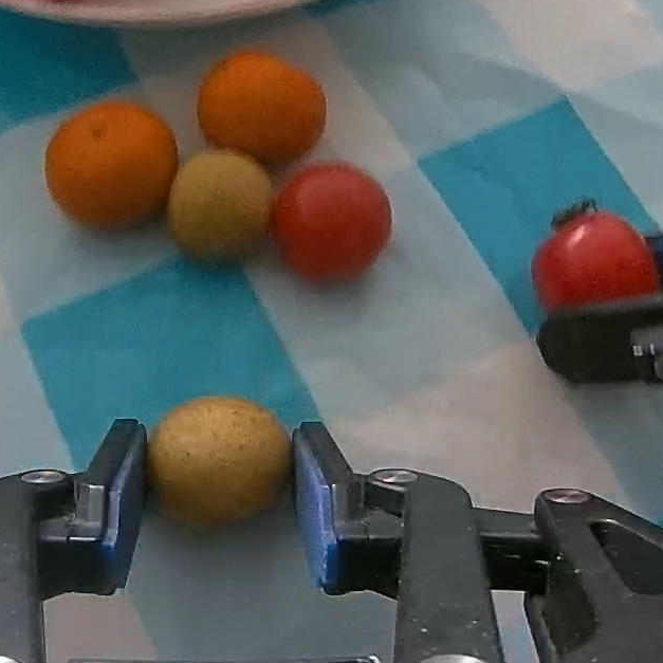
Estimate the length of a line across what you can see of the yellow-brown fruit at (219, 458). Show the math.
Physical size ~ 2.5 cm
Edge pixels: (219, 397), (219, 526)
Apparent size = 526 - 397 = 129 px
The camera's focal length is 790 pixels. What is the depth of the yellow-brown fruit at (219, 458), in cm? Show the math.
Depth = focal length * physical size / apparent size = 790 * 2.5 / 129 = 15.3 cm
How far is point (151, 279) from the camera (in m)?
0.194
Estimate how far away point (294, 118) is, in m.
0.191
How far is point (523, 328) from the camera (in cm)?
18.7
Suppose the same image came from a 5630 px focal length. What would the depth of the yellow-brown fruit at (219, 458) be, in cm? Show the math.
Depth = focal length * physical size / apparent size = 5630 * 2.5 / 129 = 109.1 cm
